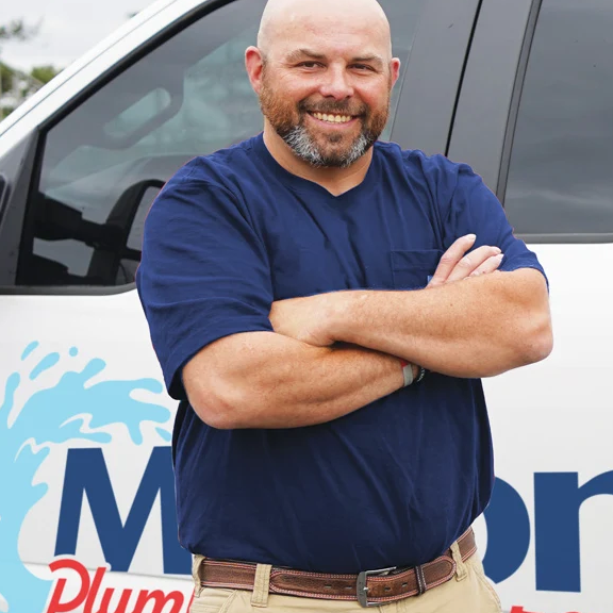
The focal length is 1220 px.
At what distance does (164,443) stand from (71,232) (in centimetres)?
53

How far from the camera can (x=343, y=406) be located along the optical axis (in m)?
1.72

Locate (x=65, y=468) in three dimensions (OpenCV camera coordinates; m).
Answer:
(-0.49, 0.33, 2.46)

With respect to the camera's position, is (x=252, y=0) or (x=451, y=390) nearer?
(x=451, y=390)

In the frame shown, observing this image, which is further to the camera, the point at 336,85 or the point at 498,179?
the point at 498,179

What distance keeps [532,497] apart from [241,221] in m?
0.78

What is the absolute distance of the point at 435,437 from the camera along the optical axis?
71.2 inches

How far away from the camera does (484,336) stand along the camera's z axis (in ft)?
5.77

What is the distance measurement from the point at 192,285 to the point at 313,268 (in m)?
0.19

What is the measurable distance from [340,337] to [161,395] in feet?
2.36

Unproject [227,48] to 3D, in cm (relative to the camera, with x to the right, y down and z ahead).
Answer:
(-17, -54, 258)

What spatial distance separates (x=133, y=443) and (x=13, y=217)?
57 centimetres

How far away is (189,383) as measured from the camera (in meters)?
1.73

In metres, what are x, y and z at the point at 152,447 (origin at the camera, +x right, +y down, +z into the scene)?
(-0.30, 0.28, 2.38)

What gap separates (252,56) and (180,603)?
3.66 ft

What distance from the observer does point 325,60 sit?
1867mm

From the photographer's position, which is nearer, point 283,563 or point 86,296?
point 283,563

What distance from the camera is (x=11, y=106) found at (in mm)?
29577

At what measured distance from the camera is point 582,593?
2.16 m

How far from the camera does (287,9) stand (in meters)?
1.88

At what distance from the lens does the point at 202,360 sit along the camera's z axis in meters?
1.72
